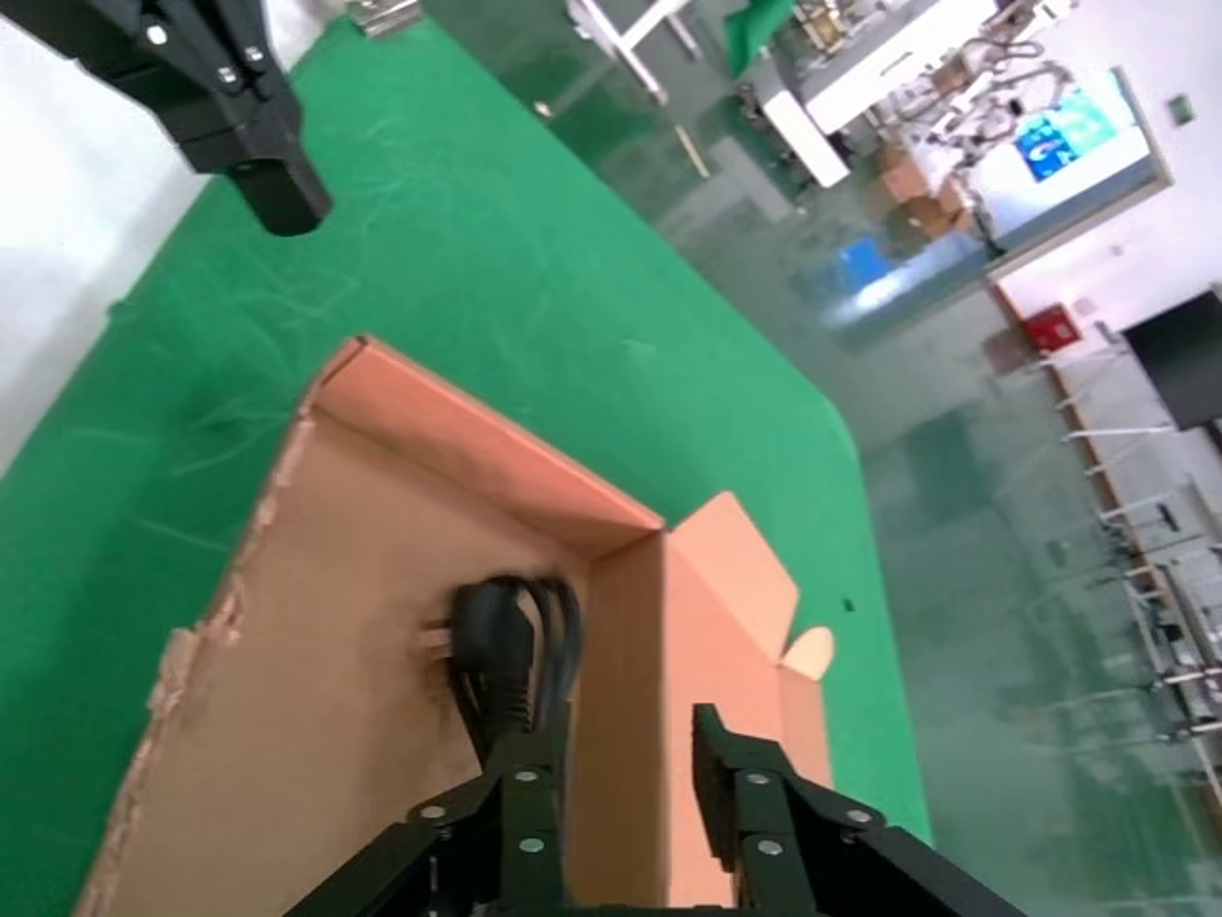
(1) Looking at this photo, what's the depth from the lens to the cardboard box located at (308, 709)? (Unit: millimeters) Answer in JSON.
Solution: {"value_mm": 267}
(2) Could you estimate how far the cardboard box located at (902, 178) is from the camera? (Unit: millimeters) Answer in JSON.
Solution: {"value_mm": 5305}
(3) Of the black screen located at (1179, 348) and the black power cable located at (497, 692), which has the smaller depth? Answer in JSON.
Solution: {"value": "black power cable"}
